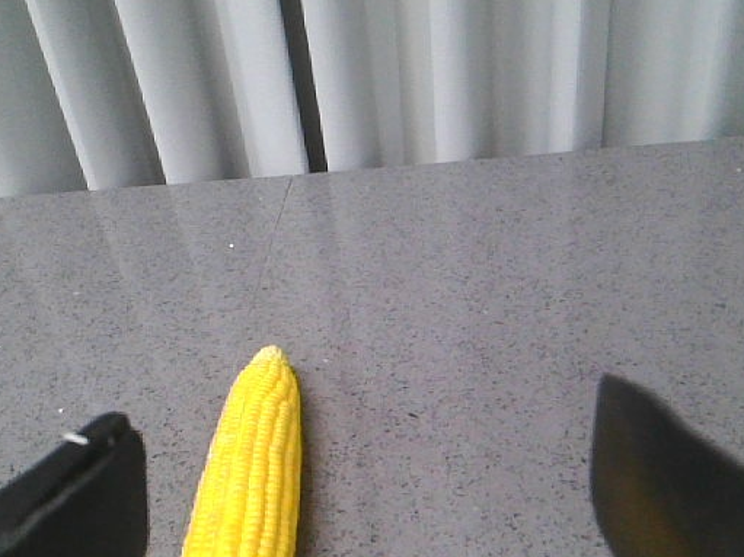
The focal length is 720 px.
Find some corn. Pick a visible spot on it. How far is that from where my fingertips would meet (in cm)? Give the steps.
Where the fingertips would meet: pixel (377, 458), depth ≈ 11.7 cm
Corn: pixel (239, 547), depth ≈ 31.7 cm
Ahead = object depth - fingertip depth = 31.7 - 11.7 = 20.0 cm
Right of the fingertips ≈ -5.6 cm
Down from the fingertips ≈ 9.4 cm
Straight-line distance = √(ahead² + right² + down²) = √(20.0² + (-5.6)² + 9.4²) = 22.8 cm
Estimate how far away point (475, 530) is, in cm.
36.3
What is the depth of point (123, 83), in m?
0.74
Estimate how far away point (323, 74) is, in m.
0.71
